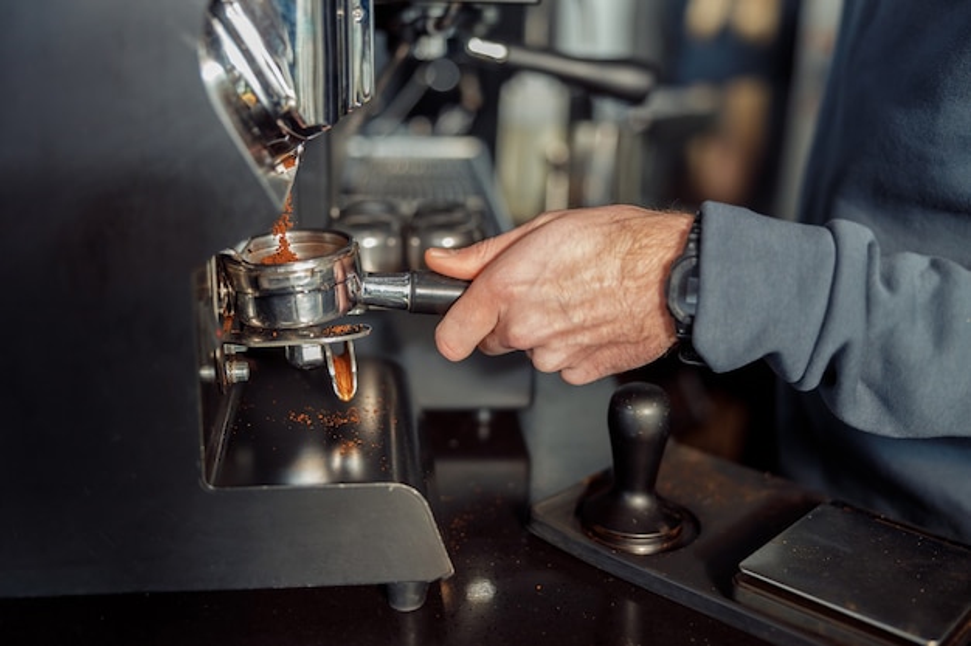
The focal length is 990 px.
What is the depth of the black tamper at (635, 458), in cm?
74.0
